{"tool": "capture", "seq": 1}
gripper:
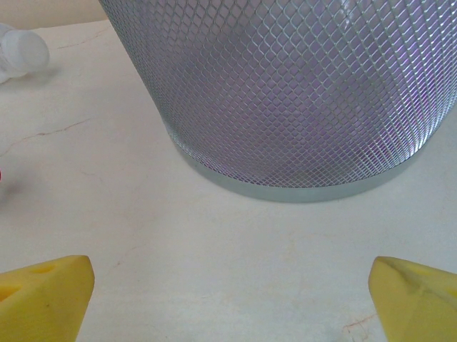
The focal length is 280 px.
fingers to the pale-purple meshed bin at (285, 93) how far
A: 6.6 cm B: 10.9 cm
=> A
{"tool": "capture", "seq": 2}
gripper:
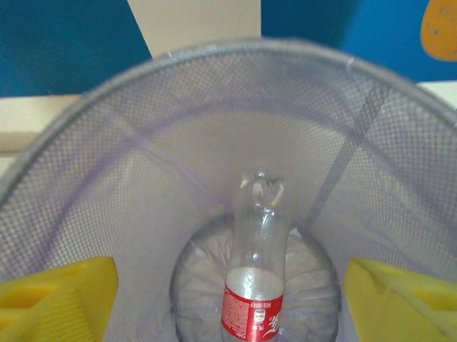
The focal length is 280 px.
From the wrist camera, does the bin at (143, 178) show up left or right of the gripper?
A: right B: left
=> B
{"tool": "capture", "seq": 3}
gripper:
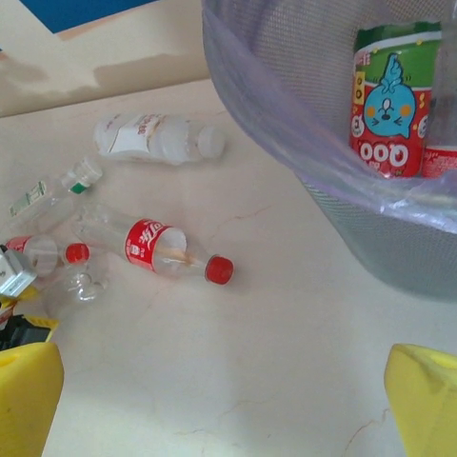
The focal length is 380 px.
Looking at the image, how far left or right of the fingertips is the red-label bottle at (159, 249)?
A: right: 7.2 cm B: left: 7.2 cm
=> B
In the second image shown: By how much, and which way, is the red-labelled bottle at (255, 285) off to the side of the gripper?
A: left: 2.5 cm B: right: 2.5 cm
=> B
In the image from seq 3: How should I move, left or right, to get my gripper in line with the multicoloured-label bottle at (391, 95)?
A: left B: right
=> B
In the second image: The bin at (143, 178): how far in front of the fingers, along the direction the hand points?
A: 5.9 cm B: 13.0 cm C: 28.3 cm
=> B
